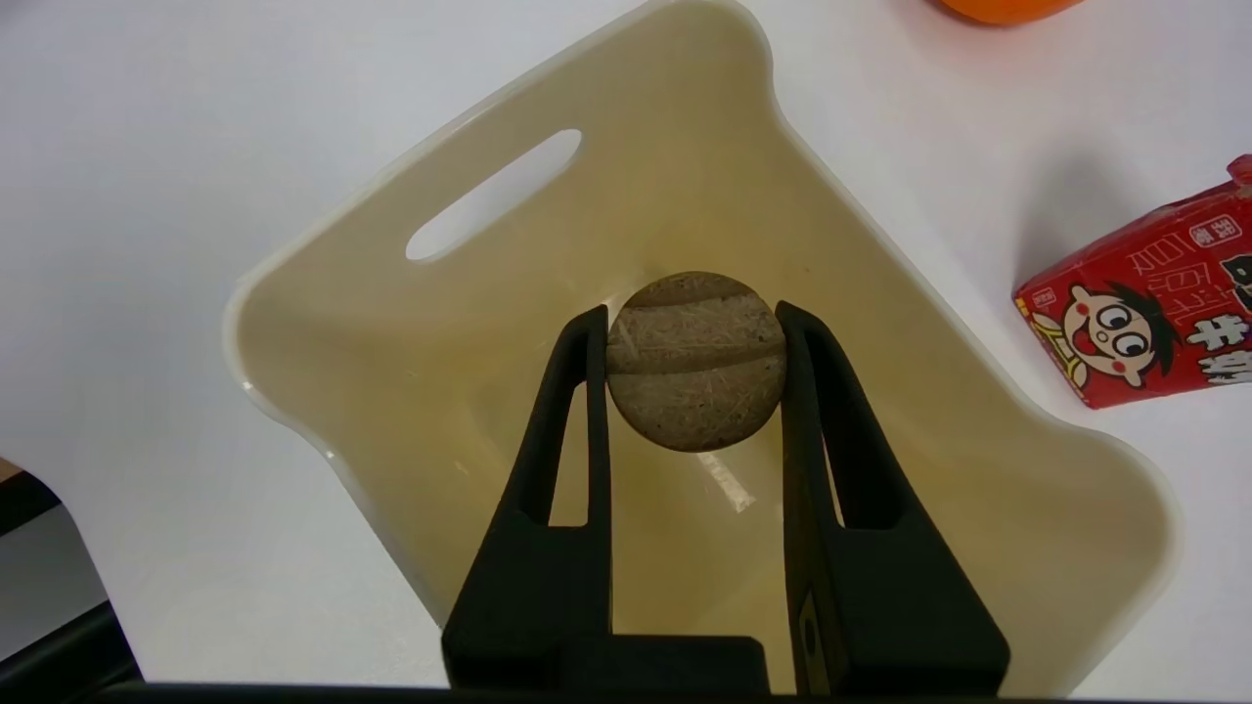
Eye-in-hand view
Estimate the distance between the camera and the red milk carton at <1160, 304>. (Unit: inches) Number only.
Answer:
6.9
